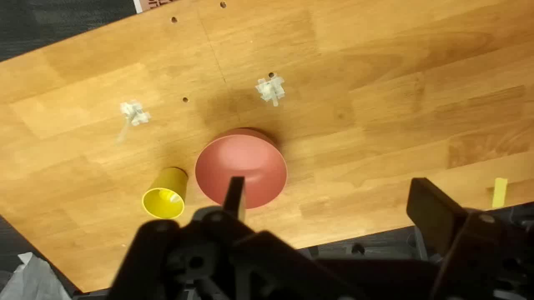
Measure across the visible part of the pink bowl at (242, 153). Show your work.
Physical size ≈ 16.3 cm
Edges: (206, 195), (275, 147)
Size in pixels = √((275 − 206)² + (195 − 147)²) = 84 px
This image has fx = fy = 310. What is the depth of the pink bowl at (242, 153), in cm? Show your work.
Distance = focal length × physical size ÷ size in pixels = 310 × 16.3 ÷ 84 = 60.2 cm
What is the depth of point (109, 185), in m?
0.654
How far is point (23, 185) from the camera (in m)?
0.653
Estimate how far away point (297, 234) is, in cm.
73.4
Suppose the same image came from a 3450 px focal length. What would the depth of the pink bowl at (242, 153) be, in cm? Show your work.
Distance = focal length × physical size ÷ size in pixels = 3450 × 16.3 ÷ 84 = 669.5 cm
